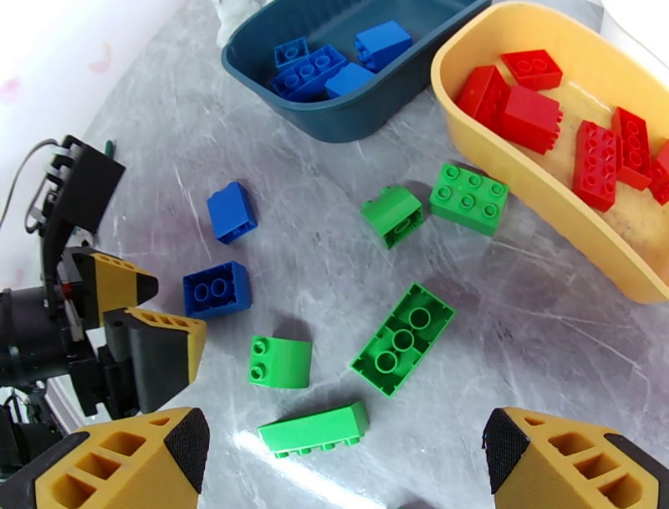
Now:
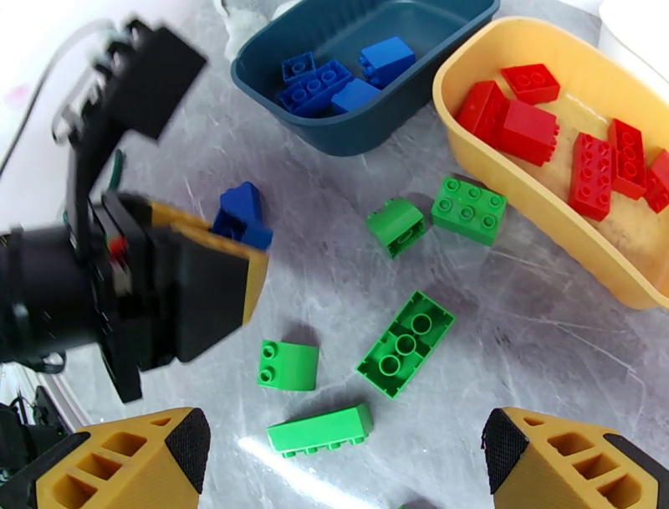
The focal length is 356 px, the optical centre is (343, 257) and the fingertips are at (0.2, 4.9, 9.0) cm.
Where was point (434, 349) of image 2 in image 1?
[433, 344]
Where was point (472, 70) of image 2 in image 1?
[471, 55]
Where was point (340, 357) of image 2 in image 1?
[334, 352]
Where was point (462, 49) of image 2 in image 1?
[461, 33]
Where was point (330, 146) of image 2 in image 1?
[324, 132]
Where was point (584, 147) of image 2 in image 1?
[588, 135]
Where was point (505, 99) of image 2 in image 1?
[506, 85]
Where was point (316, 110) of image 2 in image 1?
[309, 95]
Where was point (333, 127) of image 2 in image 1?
[326, 112]
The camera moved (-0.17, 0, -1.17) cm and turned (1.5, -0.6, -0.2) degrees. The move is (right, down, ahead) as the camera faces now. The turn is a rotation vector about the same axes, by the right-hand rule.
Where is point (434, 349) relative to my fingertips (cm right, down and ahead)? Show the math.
Same point in image 1: (433, 344)
Lens distortion: small
Corrected for the turn = (433, 344) rotated by (-1.5, 0.6, 0.2) degrees = (437, 355)
Disparity in y = 355 - 349 = 6 px, too small to triangulate
Depth ~ 22.5 cm
Right of the camera ~ 6.1 cm
Down from the camera ~ 6.1 cm
From the fingertips = (right, down, depth) - fingertips = (6.1, 6.1, 22.5) - (0.2, 4.9, 9.0) = (5.9, 1.2, 13.5) cm
Between the fingers? no
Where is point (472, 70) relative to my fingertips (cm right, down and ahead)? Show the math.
Same point in image 1: (471, 55)
Lens distortion: small
Corrected for the turn = (471, 55) rotated by (-1.5, 0.6, 0.2) degrees = (474, 67)
Disparity in y = 67 - 70 = -3 px, too small to triangulate
Depth ~ 22.7 cm
Right of the camera ~ 9.8 cm
Down from the camera ~ -14.2 cm
From the fingertips = (right, down, depth) - fingertips = (9.8, -14.2, 22.7) - (0.2, 4.9, 9.0) = (9.6, -19.1, 13.7) cm
Between the fingers? no
